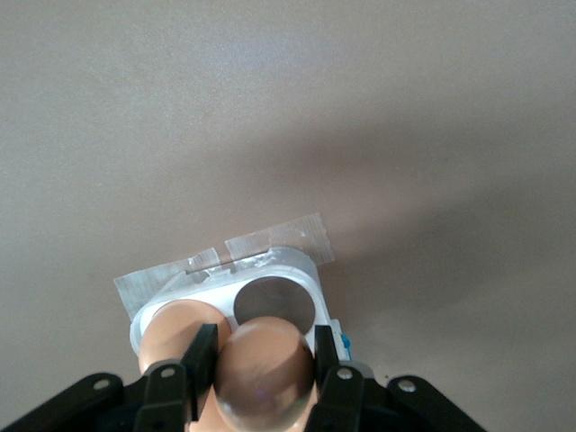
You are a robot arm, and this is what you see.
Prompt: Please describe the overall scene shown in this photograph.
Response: A black two-fingered gripper reaches in from the bottom edge, with a smooth brown egg between its fingers. Behind it is a white holder with round openings, fastened with strips of translucent tape to a plain greyish-beige surface. A soft shadow falls across the surface to the right.

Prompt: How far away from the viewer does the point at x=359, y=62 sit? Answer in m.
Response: 0.172 meters

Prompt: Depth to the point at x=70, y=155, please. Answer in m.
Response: 0.189 meters

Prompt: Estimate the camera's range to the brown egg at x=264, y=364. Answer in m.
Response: 0.136 meters

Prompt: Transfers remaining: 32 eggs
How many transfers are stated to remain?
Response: The stated number of transfers remaining is 32 eggs.

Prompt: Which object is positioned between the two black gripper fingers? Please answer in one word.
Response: Egg

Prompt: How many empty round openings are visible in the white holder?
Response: One empty round opening is visible in the white holder.

